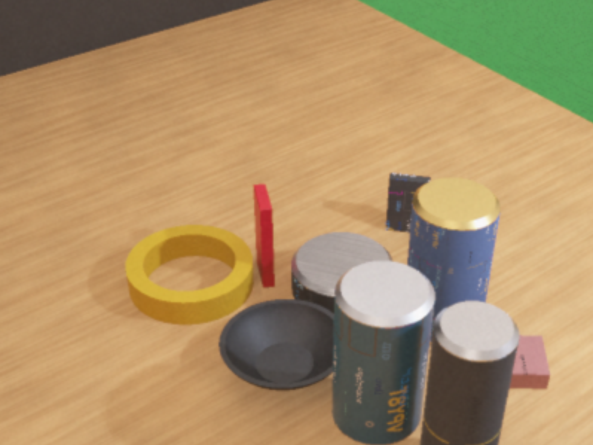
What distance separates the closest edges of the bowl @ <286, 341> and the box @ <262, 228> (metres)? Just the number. 0.044
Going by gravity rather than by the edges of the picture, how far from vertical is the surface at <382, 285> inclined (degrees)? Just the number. 90
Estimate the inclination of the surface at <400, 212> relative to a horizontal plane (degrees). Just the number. 90
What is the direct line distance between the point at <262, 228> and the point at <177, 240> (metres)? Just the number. 0.097
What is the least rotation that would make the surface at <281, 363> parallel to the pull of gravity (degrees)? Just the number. 90
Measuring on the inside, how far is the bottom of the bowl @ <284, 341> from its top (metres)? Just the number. 0.023
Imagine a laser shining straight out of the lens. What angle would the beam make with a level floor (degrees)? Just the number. 36
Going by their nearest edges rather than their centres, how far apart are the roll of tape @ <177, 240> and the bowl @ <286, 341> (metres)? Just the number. 0.025
